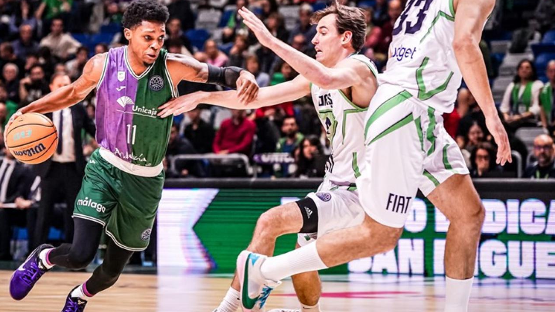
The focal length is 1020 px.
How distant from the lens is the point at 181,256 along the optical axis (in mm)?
11720

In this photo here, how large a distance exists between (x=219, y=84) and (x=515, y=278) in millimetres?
5136

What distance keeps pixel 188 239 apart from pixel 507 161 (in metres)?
7.22

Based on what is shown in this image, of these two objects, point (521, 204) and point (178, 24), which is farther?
point (178, 24)

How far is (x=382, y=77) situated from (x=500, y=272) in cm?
563

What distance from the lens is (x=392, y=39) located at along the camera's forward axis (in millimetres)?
5092

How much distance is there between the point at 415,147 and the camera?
185 inches

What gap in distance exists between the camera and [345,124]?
221 inches

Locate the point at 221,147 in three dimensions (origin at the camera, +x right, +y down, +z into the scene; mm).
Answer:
(-703, -106, 12721)

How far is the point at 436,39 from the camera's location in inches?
191

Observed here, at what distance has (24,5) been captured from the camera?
18194 millimetres

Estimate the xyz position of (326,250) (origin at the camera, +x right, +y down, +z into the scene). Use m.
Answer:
(0.23, 0.45, 4.83)

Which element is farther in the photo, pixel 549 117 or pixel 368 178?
pixel 549 117

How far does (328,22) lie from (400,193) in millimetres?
1458

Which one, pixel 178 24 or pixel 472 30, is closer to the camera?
pixel 472 30

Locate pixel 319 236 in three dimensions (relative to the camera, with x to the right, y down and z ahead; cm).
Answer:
(22, 42, 525)

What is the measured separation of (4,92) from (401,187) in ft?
37.9

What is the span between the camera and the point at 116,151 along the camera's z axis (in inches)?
232

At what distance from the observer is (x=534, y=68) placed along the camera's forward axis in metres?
12.2

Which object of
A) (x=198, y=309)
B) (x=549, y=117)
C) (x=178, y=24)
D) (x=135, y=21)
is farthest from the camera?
(x=178, y=24)

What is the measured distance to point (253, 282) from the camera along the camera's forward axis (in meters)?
4.90

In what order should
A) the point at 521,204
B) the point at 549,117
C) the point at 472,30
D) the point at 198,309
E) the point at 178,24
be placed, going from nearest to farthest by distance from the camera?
the point at 472,30 → the point at 198,309 → the point at 521,204 → the point at 549,117 → the point at 178,24

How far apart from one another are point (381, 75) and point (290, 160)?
6.71 metres
